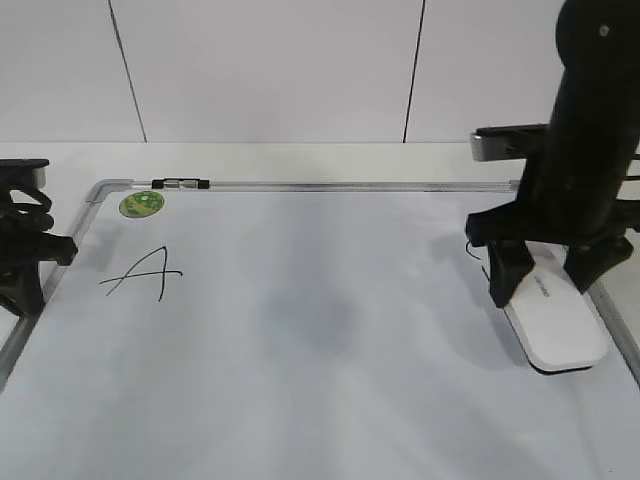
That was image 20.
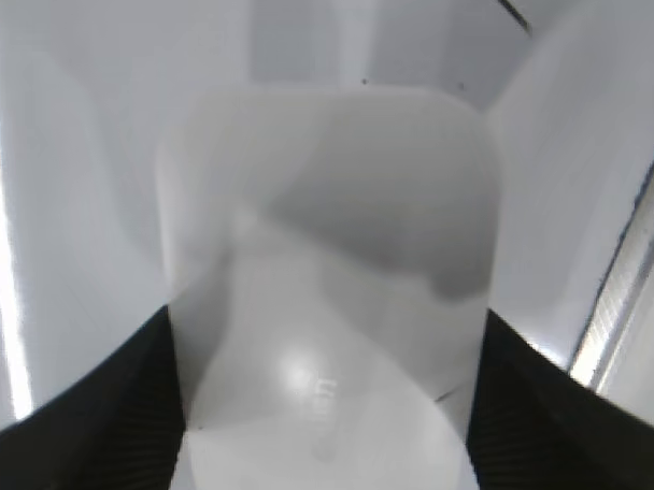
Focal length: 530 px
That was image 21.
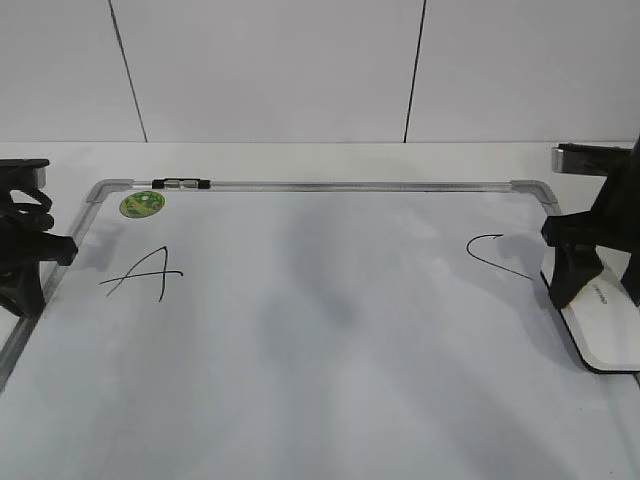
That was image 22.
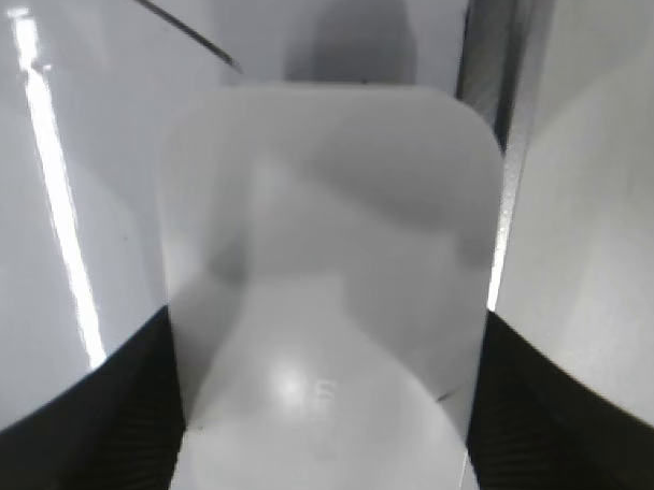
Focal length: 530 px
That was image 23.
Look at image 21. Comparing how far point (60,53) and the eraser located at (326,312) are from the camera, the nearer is the eraser located at (326,312).
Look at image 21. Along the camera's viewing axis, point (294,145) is 9 cm out.
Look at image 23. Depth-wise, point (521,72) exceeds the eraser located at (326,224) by 3 cm.
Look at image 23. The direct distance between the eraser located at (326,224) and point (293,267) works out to 1 cm.
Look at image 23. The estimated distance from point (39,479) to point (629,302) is 15 cm.
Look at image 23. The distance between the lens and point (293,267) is 10 cm.
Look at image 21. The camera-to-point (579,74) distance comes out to 16 cm.
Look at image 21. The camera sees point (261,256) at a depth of 10 cm.
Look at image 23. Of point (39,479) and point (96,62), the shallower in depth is point (39,479).
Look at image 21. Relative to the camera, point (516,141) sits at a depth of 17 cm.
